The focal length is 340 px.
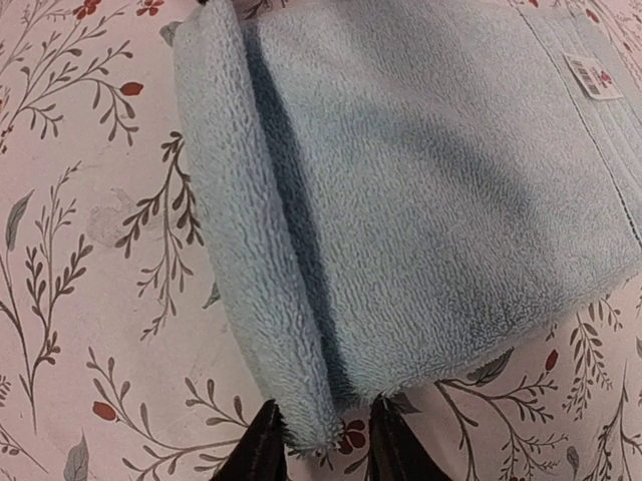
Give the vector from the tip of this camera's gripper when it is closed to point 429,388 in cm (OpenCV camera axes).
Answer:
(3.8, 0.3, 2.0)

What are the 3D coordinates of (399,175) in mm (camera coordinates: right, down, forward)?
(26, -21, 114)

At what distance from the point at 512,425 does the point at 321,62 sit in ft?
0.547

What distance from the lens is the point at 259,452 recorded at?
0.072 m

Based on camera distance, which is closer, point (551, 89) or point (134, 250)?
point (134, 250)

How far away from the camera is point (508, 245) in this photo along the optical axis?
111 mm

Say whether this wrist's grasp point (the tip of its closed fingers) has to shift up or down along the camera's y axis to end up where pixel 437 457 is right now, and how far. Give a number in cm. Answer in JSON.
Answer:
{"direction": "down", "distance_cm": 3.3}

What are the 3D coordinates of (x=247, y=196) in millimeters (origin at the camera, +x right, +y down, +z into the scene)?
(-22, -12, 97)

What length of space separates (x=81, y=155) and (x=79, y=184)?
1.3 cm

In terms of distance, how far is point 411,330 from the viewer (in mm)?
103

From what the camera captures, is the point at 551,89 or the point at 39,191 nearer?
the point at 39,191

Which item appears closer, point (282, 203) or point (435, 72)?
point (282, 203)

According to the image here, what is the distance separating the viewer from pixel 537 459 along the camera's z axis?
111 mm

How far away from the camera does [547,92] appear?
0.436 feet

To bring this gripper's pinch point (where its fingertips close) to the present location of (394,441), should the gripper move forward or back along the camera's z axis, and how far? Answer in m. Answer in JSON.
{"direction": "back", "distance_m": 0.021}

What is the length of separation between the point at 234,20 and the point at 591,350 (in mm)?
211

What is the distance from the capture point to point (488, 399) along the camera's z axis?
0.377 ft

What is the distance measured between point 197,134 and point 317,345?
0.253ft

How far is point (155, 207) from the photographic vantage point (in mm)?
116

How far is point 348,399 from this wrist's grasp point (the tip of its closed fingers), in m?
0.010

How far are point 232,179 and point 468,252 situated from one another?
80 millimetres

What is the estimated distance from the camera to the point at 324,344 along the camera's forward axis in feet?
0.335

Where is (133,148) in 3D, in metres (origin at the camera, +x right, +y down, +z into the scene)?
(-0.075, -0.036, 0.119)

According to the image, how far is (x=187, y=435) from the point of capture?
0.337 feet
